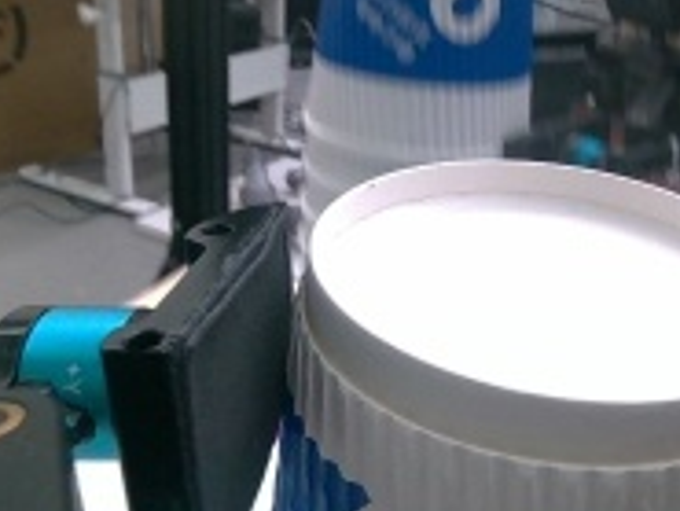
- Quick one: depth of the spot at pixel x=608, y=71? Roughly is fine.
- 30 cm
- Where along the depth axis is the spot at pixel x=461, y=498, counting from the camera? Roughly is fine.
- 7 cm
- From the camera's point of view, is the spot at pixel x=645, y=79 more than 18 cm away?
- Yes
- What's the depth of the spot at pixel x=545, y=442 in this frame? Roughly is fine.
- 7 cm
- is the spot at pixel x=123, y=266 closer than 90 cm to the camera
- No
